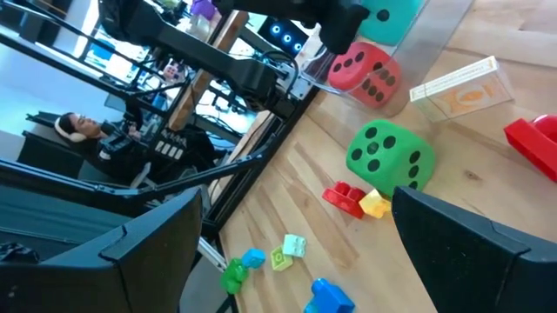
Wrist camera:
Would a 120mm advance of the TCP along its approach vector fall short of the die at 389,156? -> yes
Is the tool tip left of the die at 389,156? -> yes
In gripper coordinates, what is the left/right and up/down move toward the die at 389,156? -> right by 121mm, then down by 62mm
